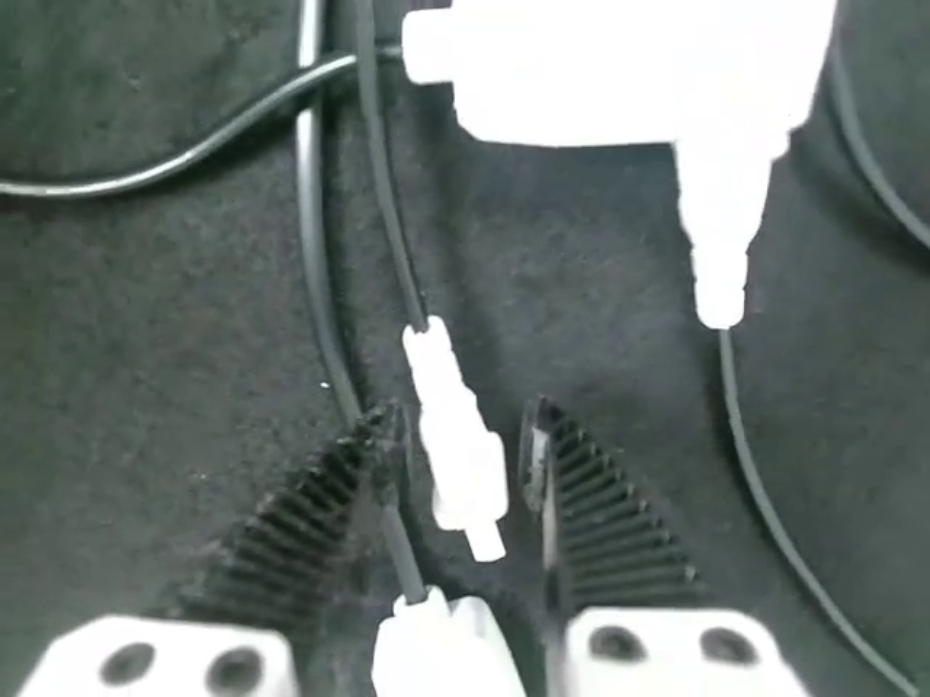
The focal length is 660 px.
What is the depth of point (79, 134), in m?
0.119
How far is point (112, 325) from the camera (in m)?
0.131
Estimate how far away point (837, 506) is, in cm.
15.7
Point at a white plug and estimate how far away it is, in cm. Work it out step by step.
Pixel: (441, 646)
Edge pixels: (377, 641), (506, 641)
Size in the image = 506 - 377 = 129 px
Physical size ~ 3.1 cm
Depth = focal length * physical size / size in the image = 660 * 3.1 / 129 = 15.9 cm
